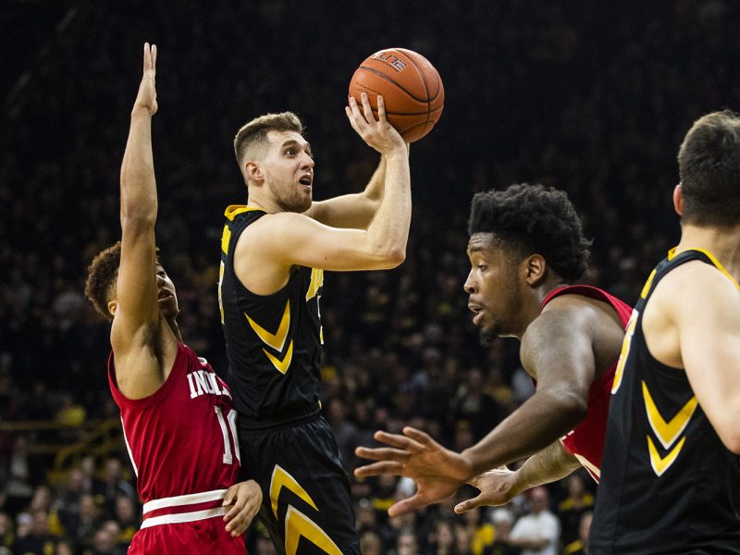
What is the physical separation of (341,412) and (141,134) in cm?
794

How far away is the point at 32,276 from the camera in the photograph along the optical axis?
15140 mm

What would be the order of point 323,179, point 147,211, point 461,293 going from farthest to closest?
point 323,179 → point 461,293 → point 147,211

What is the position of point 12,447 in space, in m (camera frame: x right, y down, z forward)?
(-4.24, 2.01, 12.83)

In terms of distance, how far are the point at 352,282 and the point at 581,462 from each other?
34.8 feet

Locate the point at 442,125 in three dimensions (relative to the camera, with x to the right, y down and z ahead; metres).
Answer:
(1.21, -2.54, 18.17)

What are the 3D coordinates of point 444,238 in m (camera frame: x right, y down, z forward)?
(1.04, -0.55, 15.25)

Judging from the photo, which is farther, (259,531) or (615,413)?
(259,531)

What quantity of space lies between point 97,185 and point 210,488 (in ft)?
45.8

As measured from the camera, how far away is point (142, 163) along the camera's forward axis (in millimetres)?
4072

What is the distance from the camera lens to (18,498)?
1232 centimetres

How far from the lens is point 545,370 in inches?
113

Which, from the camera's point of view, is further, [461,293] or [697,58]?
[697,58]

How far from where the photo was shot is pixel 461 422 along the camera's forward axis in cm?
1144

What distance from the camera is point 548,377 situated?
2842 mm

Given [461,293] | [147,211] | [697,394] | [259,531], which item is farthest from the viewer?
[461,293]

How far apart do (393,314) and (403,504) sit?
434 inches

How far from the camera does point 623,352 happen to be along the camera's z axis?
2811 millimetres

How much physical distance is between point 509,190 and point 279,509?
59.2 inches

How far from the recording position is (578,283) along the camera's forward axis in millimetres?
3800

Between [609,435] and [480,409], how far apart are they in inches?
343

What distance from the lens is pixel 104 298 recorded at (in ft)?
14.5

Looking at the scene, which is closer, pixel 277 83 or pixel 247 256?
pixel 247 256
